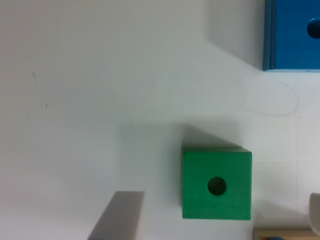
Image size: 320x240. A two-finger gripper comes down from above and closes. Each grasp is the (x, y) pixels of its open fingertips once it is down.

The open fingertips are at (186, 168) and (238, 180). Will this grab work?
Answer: No

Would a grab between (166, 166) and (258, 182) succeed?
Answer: Yes

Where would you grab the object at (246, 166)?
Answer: [[169, 178], [255, 179]]

